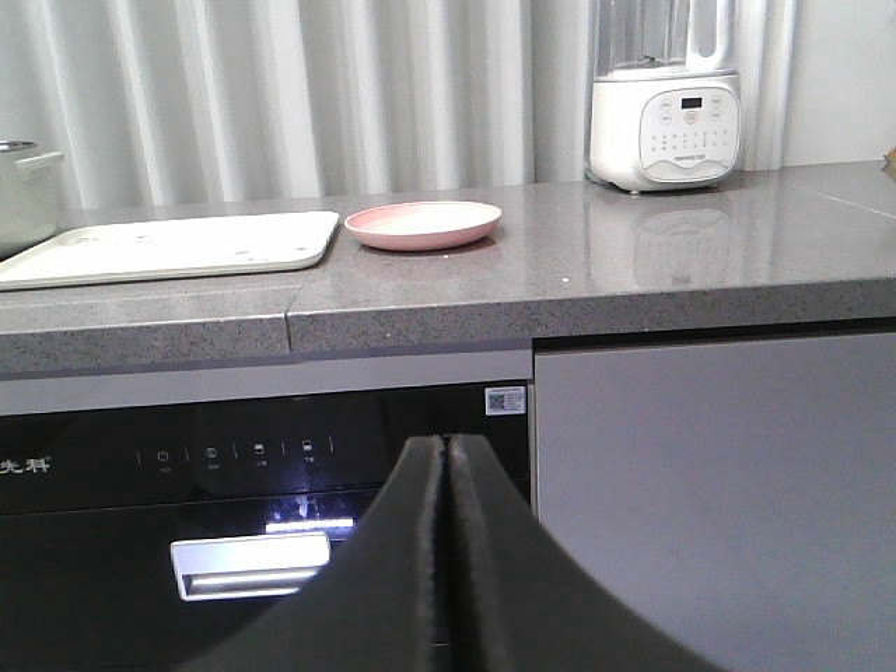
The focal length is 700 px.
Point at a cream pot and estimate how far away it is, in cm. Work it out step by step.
Position in the image: (30, 209)
Endpoints: (31, 143), (31, 244)
Size in the image = 244 - 143 = 101 px
Physical size: about 12.9 cm
Distance = focal length * physical size / size in the image = 700 * 12.9 / 101 = 89.4 cm
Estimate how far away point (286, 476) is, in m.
0.701
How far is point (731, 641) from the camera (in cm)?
78.2
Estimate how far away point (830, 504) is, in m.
0.719
